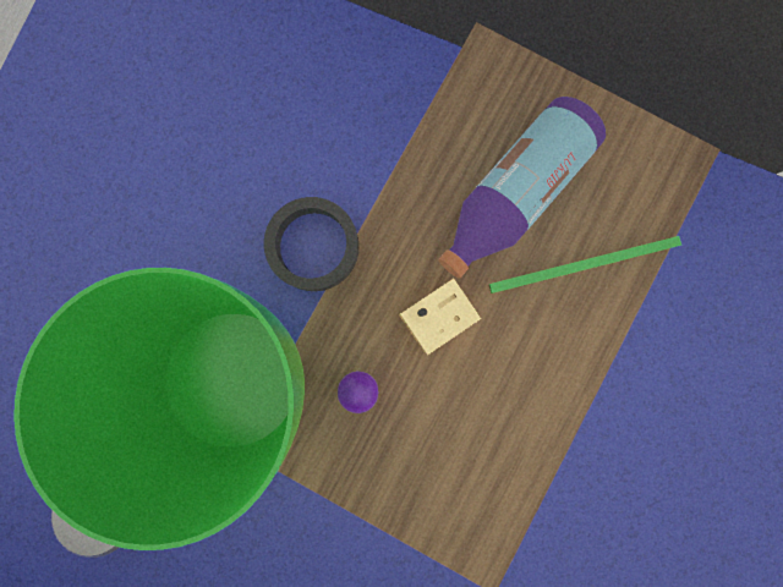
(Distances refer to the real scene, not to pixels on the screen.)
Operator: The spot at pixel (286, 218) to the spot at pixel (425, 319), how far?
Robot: 184 millimetres
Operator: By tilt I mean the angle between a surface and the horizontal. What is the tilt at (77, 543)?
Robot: 0°
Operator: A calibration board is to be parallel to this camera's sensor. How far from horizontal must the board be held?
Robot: 4°
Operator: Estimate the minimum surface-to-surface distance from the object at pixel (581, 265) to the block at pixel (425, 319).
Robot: 31 millimetres
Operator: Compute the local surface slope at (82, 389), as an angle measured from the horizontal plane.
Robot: 83°
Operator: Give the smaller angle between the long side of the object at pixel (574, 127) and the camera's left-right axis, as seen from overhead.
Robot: 49°
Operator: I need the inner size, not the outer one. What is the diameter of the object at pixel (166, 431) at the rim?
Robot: 196 millimetres
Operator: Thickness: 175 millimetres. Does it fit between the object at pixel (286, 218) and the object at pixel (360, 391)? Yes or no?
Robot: No
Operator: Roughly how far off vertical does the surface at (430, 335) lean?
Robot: 90°
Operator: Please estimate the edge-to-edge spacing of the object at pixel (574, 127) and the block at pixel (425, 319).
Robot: 4 millimetres
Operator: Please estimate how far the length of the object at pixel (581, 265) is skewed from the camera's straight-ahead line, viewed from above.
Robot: 72°
